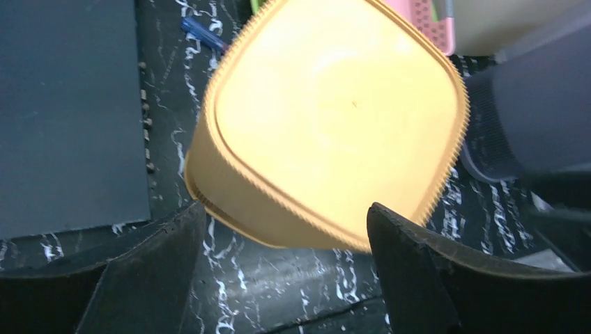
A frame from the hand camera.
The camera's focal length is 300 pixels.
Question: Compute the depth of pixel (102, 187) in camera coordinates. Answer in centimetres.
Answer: 40 cm.

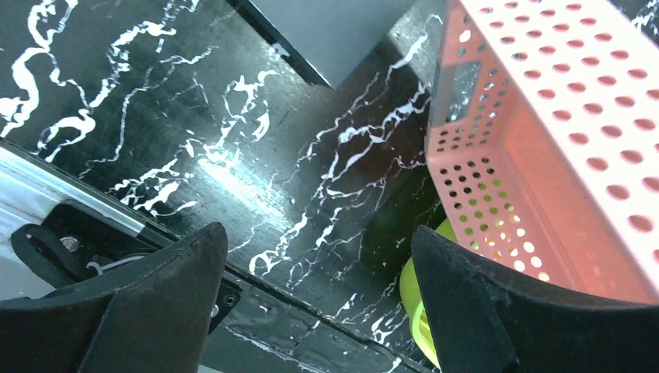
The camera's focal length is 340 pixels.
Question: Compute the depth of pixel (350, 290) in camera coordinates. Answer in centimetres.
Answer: 43 cm.

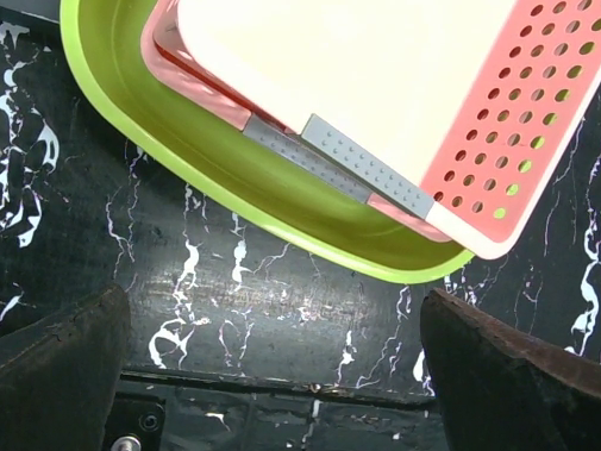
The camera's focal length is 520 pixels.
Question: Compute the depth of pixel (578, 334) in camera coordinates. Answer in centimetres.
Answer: 45 cm.

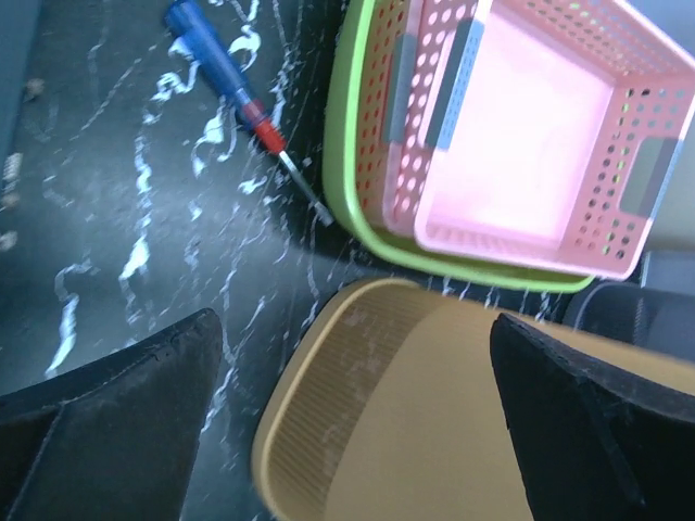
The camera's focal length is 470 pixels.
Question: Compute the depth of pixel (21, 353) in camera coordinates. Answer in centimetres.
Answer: 30 cm.

